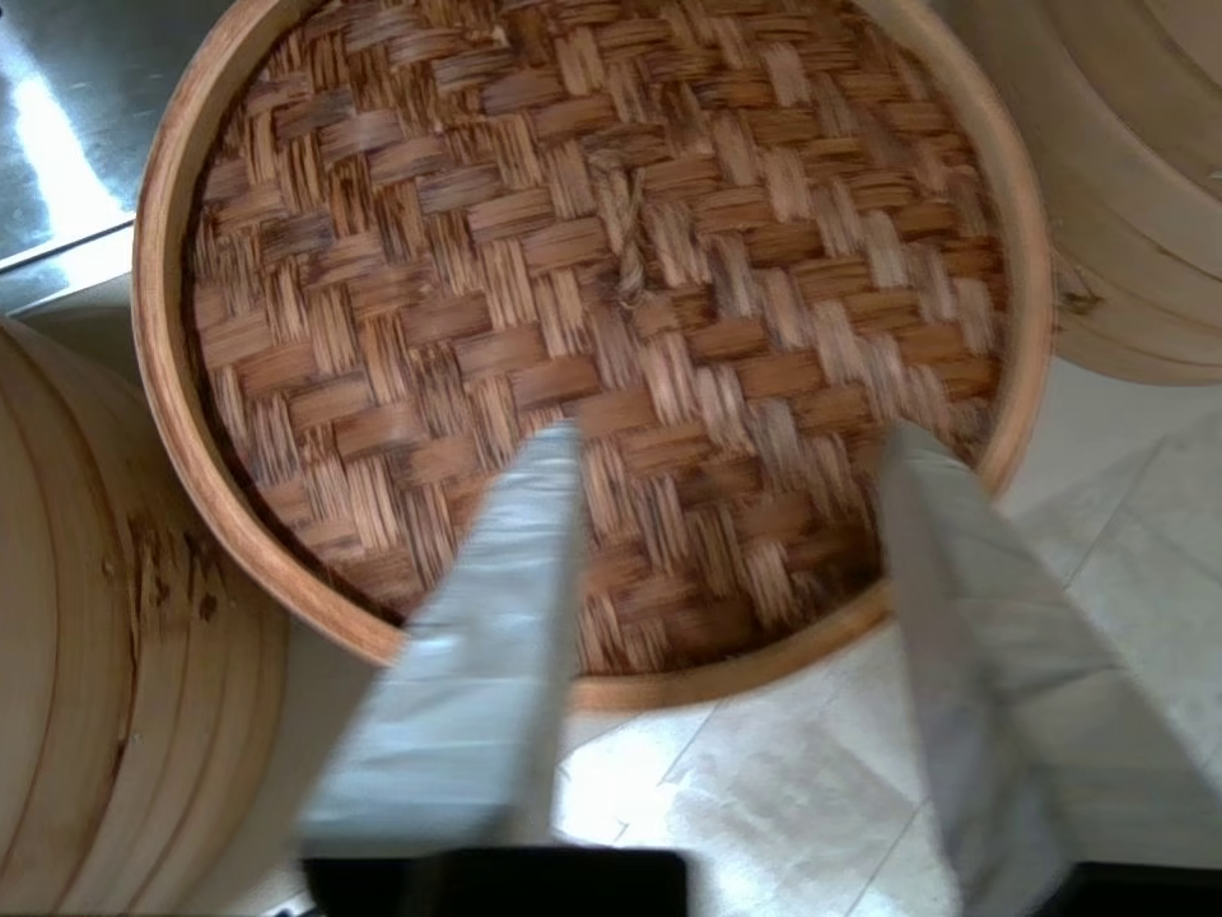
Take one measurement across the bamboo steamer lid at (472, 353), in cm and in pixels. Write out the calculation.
Physical size ≈ 26.0 cm
Edges: (141, 353), (1046, 353)
Size in pixels = 1046 − 141 = 905 px
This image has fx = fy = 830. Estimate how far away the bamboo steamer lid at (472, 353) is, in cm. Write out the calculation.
Depth = focal length × physical size ÷ size in pixels = 830 × 26.0 ÷ 905 = 23.8 cm
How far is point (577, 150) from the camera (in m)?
0.247
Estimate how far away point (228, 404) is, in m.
0.236
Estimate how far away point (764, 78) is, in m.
0.259
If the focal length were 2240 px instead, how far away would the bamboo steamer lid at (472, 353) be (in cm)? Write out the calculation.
Depth = focal length × physical size ÷ size in pixels = 2240 × 26.0 ÷ 905 = 64.4 cm
